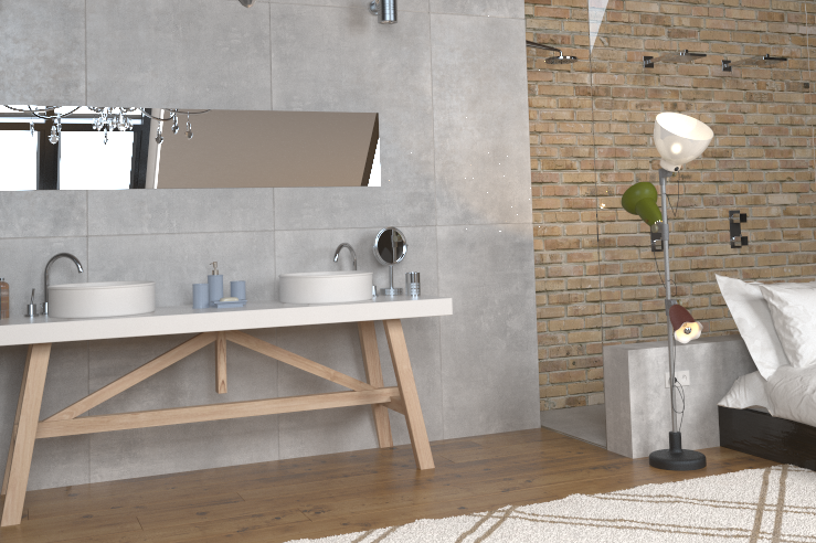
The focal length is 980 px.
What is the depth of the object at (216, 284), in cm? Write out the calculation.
Opposite edges: (214, 261), (216, 306)
Real span ≈ 20.7 cm
Span in the image = √((216 - 214)² + (306 - 261)²) = 45 px
Depth = focal length · real span / span in the image = 980 · 20.7 / 45 = 450.8 cm
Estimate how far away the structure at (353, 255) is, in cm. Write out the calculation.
Opposite edges: (344, 242), (371, 299)
Real span ≈ 31.1 cm
Span in the image = √((371 - 344)² + (299 - 242)²) = 63 px
Depth = focal length · real span / span in the image = 980 · 31.1 / 63 = 483.8 cm
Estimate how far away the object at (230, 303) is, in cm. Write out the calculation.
Opposite edges: (210, 304), (246, 302)
Real span ≈ 16.0 cm
Span in the image = √((246 - 210)² + (304 - 302)²) = 36 px
Depth = focal length · real span / span in the image = 980 · 16.0 / 36 = 435.6 cm
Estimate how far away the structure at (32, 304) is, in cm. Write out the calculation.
Opposite edges: (74, 255), (25, 316)
Real span ≈ 34.1 cm
Span in the image = √((74 - 25)² + (316 - 255)²) = 78 px
Depth = focal length · real span / span in the image = 980 · 34.1 / 78 = 428.4 cm
